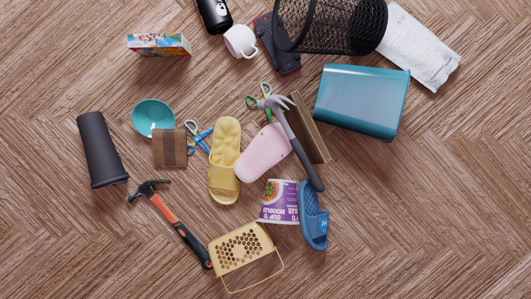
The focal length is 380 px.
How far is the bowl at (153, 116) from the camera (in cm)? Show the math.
Edge pixels: (131, 118), (175, 118)
Actual size parallel to the image plane ≈ 12.7 cm
Apparent size = 175 - 131 = 44 px
Distance = focal length · actual size / apparent size = 380 · 12.7 / 44 = 109.7 cm
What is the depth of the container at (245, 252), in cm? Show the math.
Edge pixels: (215, 274), (276, 245)
Actual size parallel to the image plane ≈ 19.4 cm
Apparent size = √((276 - 215)² + (274 - 245)²) = 68 px
Distance = focal length · actual size / apparent size = 380 · 19.4 / 68 = 108.4 cm
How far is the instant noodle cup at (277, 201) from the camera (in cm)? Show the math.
Edge pixels: (277, 179), (277, 223)
Actual size parallel to the image plane ≈ 12.9 cm
Apparent size = 223 - 179 = 44 px
Distance = focal length · actual size / apparent size = 380 · 12.9 / 44 = 111.4 cm
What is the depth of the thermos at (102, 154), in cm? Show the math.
Edge pixels: (94, 111), (111, 185)
Actual size parallel to the image plane ≈ 21.7 cm
Apparent size = √((111 - 94)² + (185 - 111)²) = 76 px
Distance = focal length · actual size / apparent size = 380 · 21.7 / 76 = 108.5 cm
